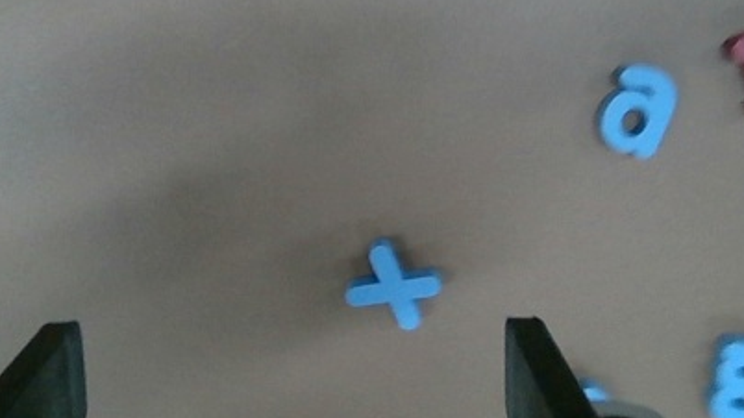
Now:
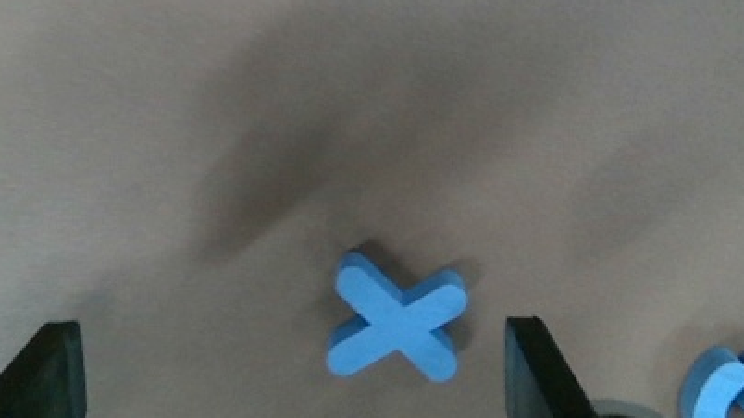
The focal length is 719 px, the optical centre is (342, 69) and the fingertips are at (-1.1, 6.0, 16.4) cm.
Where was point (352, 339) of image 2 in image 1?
[366, 287]
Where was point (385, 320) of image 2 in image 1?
[388, 283]
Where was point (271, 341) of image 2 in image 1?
[317, 270]
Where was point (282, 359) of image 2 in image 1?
[315, 285]
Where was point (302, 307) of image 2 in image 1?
[341, 259]
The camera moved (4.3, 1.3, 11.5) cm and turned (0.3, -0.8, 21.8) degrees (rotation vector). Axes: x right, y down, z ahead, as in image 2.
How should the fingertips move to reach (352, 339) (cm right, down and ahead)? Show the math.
In image 1: (366, 287)
Lens distortion: small
Without the rotation = (366, 287) rotated by (-0.3, 0.8, -21.8) degrees = (456, 265)
Disparity in x = 456 - 352 = 104 px
Pixels from centre = 456 - 342 = 114 px
Depth = (focal length * move right - pixels from centre * move ahead) / disparity = (719 * 4.3 - 114 * 11.5) / 104 = (3091.7 - 1311) / 104 = 1780.7 / 104 = 17.1 cm
Right of the camera = (x - centre x) * depth / focal length = (352 - 342) * 17.1 / 719 = 0.2 cm
Down from the camera = (y - centre y) * depth / focal length = (339 - 69) * 17.1 / 719 = 6.4 cm
From the fingertips = (right, down, depth) - fingertips = (0.2, 6.4, 17.1) - (-1.1, 6.0, 16.4) = (1.3, 0.4, 0.7) cm
If I closed now, would that point be between the fingertips? maybe
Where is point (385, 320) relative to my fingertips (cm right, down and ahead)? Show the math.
In image 1: (388, 283)
Lens distortion: small
Without the rotation = (388, 283) rotated by (-0.3, 0.8, -21.8) degrees = (475, 253)
Disparity in x = 475 - 385 = 90 px
Pixels from centre = 475 - 342 = 133 px
Depth = (focal length * move right - pixels from centre * move ahead) / disparity = (719 * 4.3 - 133 * 11.5) / 90 = (3091.7 - 1529.5) / 90 = 1562.2 / 90 = 17.4 cm
Right of the camera = (x - centre x) * depth / focal length = (385 - 342) * 17.4 / 719 = 1.0 cm
Down from the camera = (y - centre y) * depth / focal length = (320 - 69) * 17.4 / 719 = 6.1 cm
From the fingertips = (right, down, depth) - fingertips = (1.0, 6.1, 17.4) - (-1.1, 6.0, 16.4) = (2.1, 0.1, 1.0) cm
If I closed now, would that point be between the fingertips? maybe
